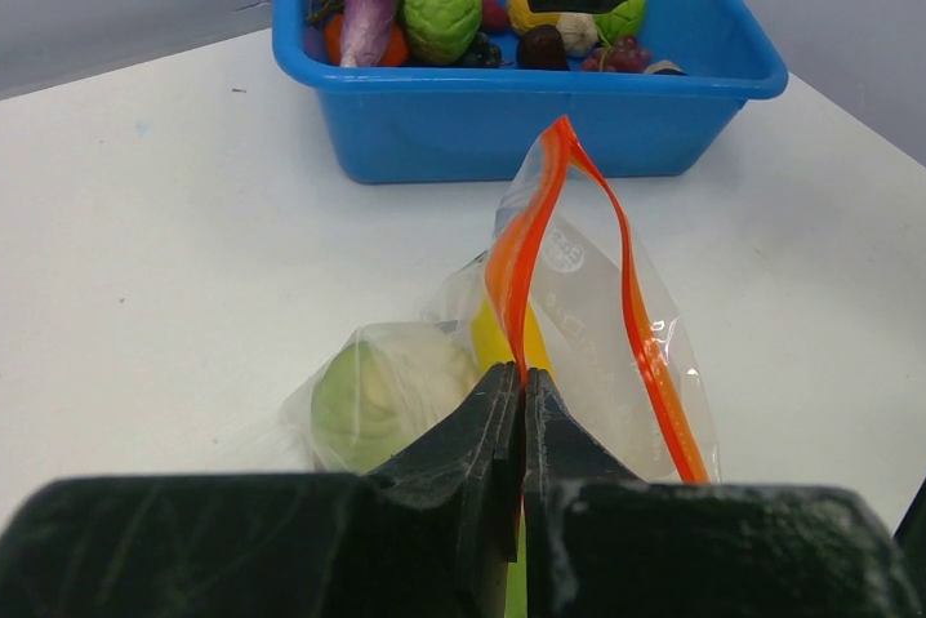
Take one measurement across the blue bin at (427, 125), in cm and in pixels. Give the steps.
Real size ≈ 34.8 cm
Edge pixels: (316, 91), (782, 91)
Size in the image = 782 - 316 = 466 px
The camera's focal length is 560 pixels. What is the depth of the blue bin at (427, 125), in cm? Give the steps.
Distance from the camera = focal length · real size / size in the image = 560 · 34.8 / 466 = 41.8 cm
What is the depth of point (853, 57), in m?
0.697
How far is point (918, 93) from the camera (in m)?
0.668
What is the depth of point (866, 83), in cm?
70.0
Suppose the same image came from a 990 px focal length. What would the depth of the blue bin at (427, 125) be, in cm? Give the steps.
Distance from the camera = focal length · real size / size in the image = 990 · 34.8 / 466 = 73.9 cm
